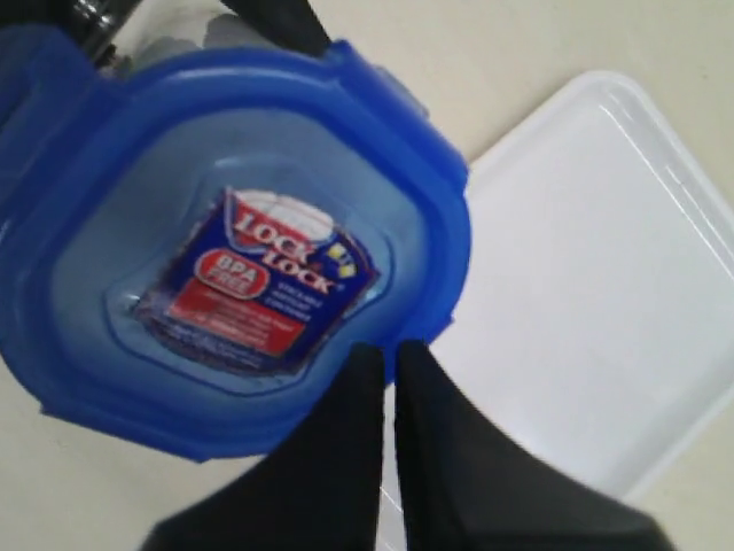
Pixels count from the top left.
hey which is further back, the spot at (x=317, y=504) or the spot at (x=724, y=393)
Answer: The spot at (x=724, y=393).
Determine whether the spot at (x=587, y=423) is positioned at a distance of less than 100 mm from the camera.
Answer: No.
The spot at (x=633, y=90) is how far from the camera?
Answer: 325 mm.
